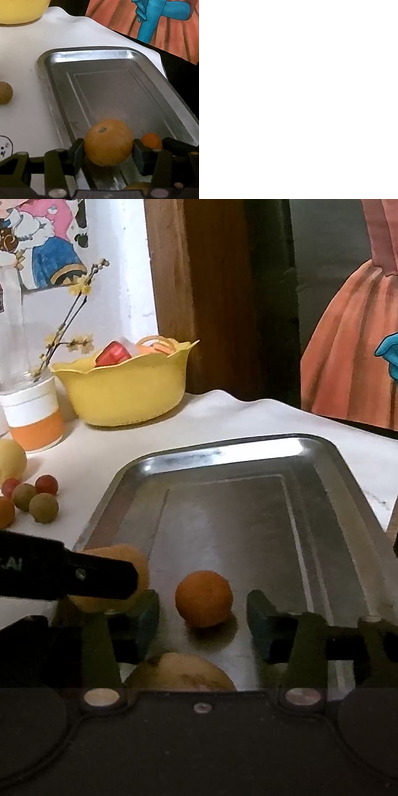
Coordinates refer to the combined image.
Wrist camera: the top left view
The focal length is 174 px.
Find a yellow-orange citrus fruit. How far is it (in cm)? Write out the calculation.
Position in the image: (108, 142)
Edge pixels: (84, 142), (133, 142)
Span in the image = 133 - 84 = 49 px
Actual span ≈ 4.0 cm
Depth = focal length * actual span / span in the image = 174 * 4.0 / 49 = 14.2 cm
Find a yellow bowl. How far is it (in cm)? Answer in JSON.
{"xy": [15, 3], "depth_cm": 24.8}
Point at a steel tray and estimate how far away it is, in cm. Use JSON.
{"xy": [88, 51], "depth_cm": 28.7}
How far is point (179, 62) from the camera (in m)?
0.792
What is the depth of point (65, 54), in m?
0.269
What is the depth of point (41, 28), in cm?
33.2
